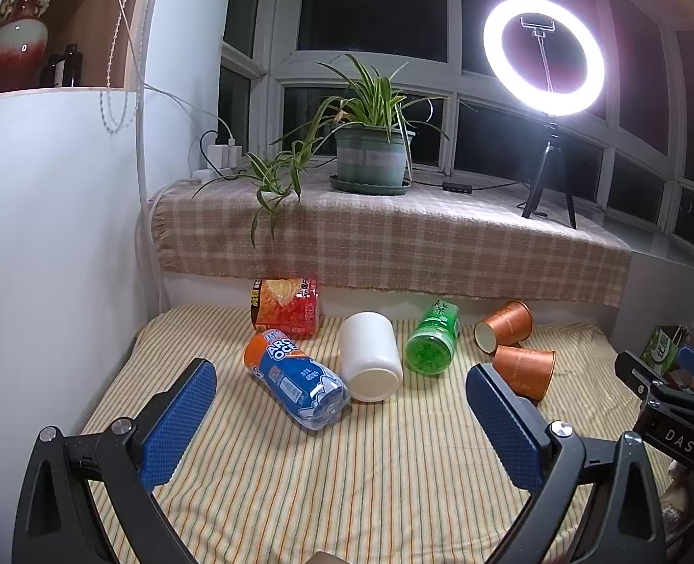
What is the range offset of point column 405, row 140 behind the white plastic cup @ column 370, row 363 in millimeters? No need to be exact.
147 millimetres
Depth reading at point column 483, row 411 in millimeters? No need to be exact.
89 millimetres
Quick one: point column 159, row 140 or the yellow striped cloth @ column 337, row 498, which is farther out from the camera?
Point column 159, row 140
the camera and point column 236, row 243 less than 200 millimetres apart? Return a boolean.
False
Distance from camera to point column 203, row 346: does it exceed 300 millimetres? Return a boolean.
True
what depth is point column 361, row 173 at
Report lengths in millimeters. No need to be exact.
482 millimetres
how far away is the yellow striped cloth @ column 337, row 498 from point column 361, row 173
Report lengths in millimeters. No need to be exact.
457 millimetres
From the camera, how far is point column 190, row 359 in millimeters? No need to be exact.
359 millimetres
